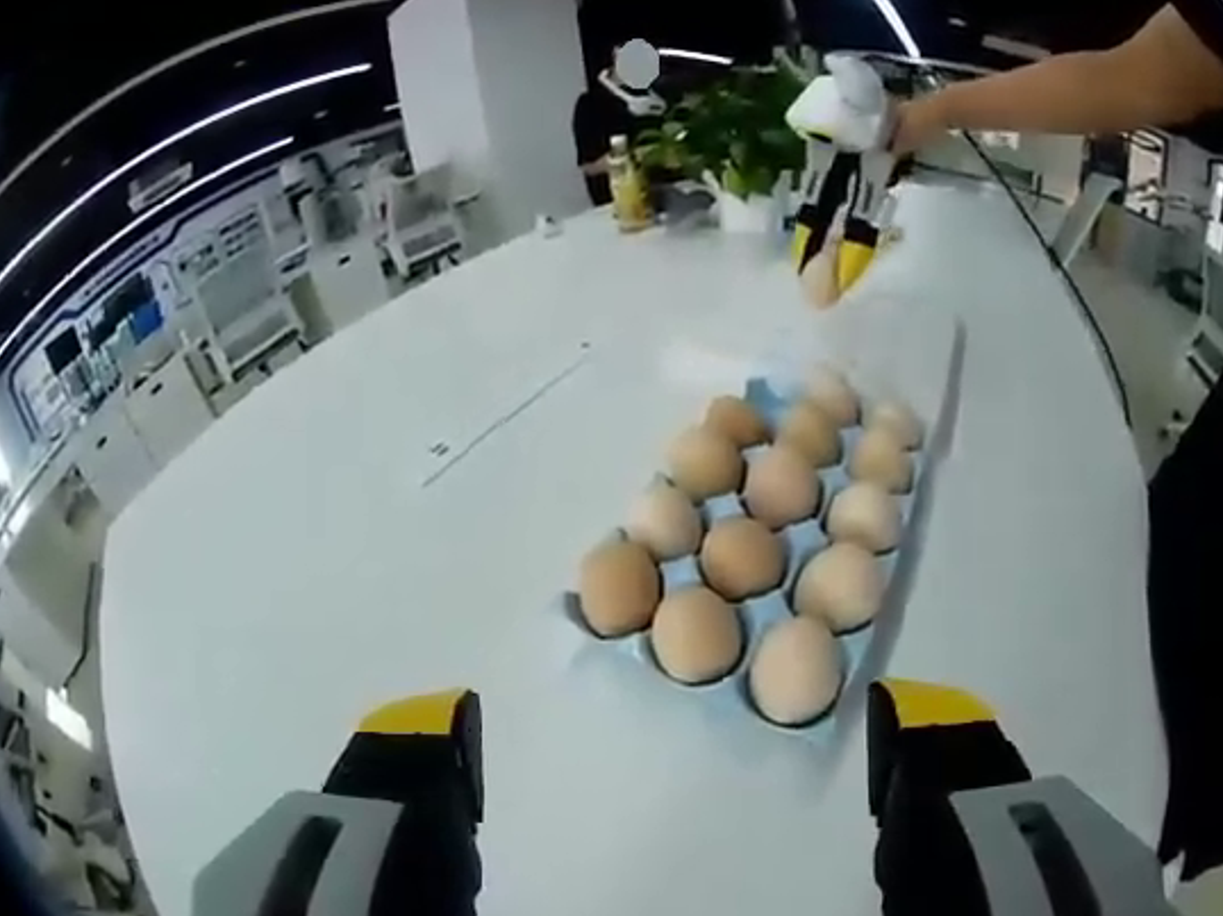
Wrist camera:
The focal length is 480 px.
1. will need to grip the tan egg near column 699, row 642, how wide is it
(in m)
roughly 0.039 metres
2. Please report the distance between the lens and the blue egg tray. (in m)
roughly 0.209 metres
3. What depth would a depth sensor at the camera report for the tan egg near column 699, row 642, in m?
roughly 0.194 metres
